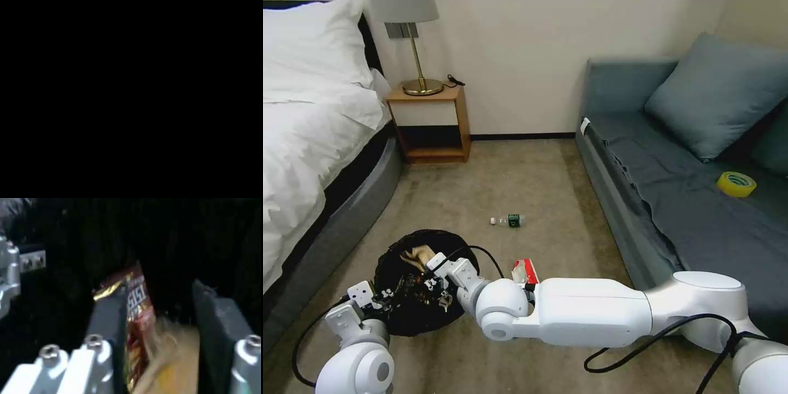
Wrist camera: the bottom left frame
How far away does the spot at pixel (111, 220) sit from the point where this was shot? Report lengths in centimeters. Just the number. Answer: 22
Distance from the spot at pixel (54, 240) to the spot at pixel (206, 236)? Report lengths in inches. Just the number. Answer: 6
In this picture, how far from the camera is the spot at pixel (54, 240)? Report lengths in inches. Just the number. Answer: 8
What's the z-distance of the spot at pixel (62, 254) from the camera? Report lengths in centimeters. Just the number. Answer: 20
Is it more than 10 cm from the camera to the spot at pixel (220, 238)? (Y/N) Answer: Y
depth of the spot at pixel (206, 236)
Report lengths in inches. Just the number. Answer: 8
